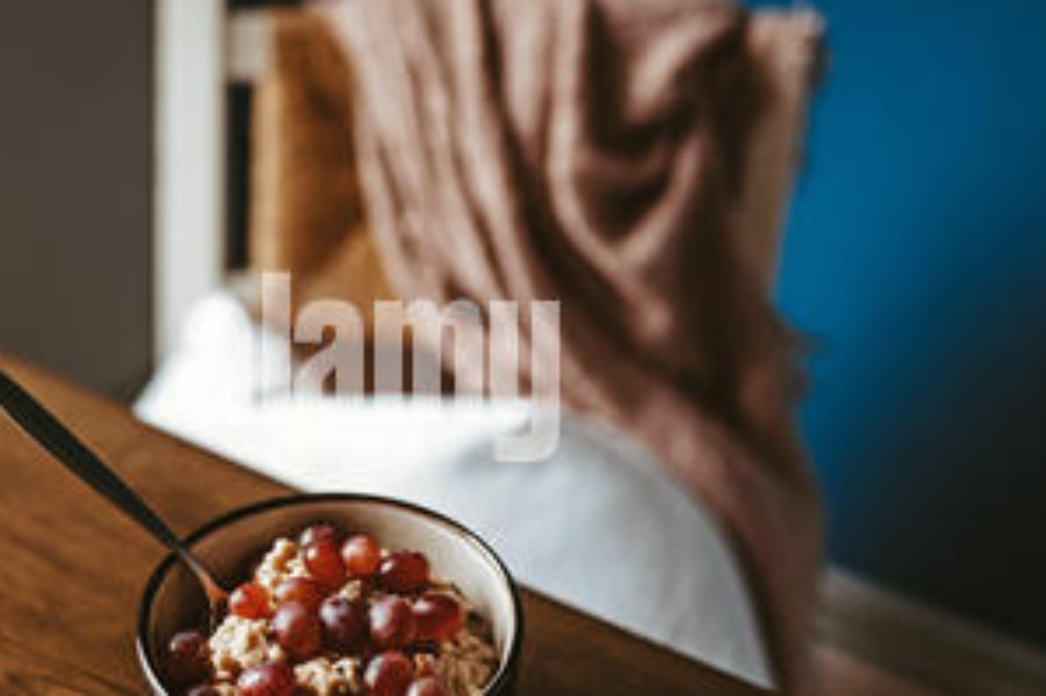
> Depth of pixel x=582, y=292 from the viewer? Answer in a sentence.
Pixel x=582, y=292 sits 1.62 metres from the camera.
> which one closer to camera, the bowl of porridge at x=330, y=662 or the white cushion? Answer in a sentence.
Depth-wise, of the bowl of porridge at x=330, y=662 and the white cushion, the nearer is the bowl of porridge.
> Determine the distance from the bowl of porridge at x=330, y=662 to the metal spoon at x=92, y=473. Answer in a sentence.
The distance from the bowl of porridge at x=330, y=662 to the metal spoon at x=92, y=473 is 0.13 metres.
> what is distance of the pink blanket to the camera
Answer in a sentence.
The z-distance from the camera to the pink blanket is 1.60 metres.
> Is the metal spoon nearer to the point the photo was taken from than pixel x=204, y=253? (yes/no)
yes
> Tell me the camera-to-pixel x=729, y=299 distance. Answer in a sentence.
The camera is separated from pixel x=729, y=299 by 1.60 metres.
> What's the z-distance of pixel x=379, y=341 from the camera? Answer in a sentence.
Relative to the camera, pixel x=379, y=341 sits at a depth of 1.63 metres.
